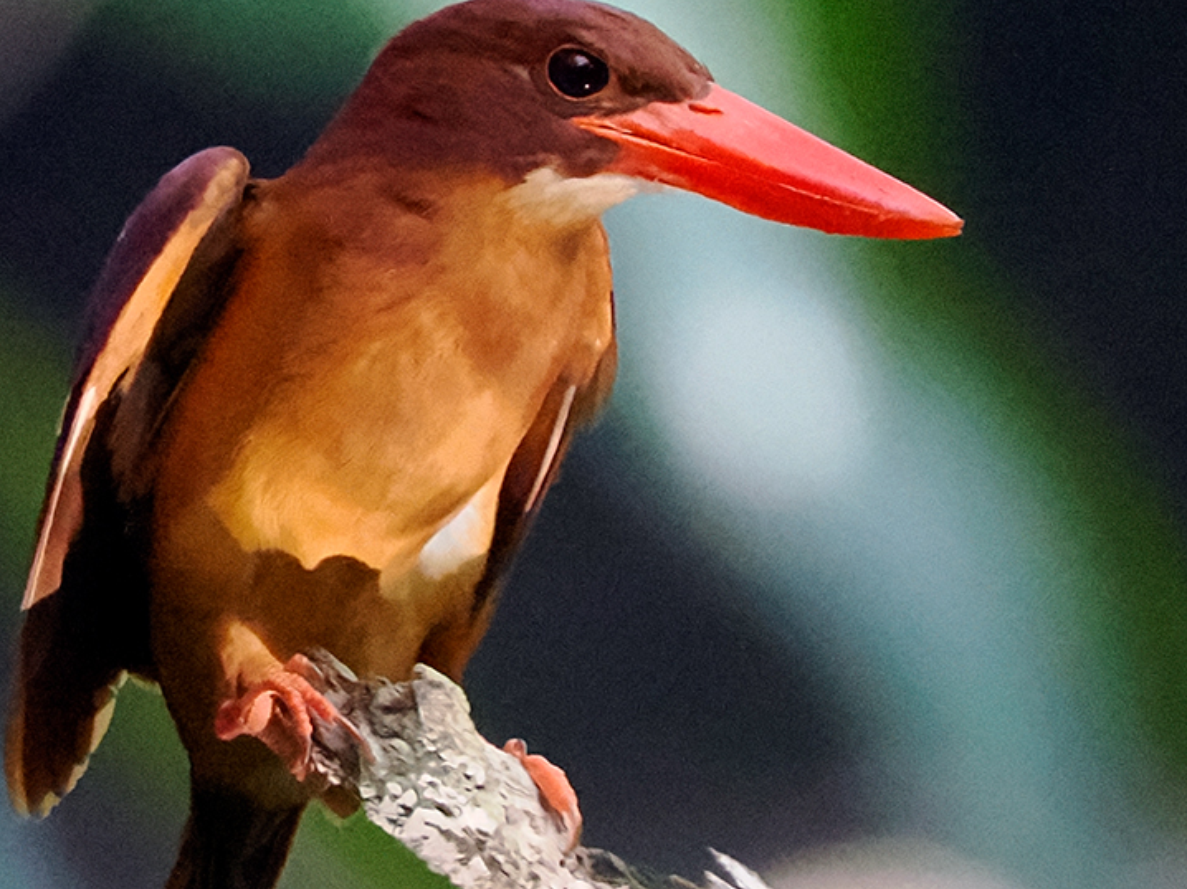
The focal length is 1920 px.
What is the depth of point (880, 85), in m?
0.291
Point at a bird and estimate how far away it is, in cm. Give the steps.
Position in the image: (356, 413)
Endpoints: (42, 813), (640, 20)
Apparent span = sqrt((640 - 42)**2 + (813 - 20)**2) = 993 px
Real span ~ 13.8 cm
Depth = focal length * real span / apparent span = 1920 * 13.8 / 993 = 26.7 cm
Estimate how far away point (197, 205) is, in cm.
25.9
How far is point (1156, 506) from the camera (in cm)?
29.5
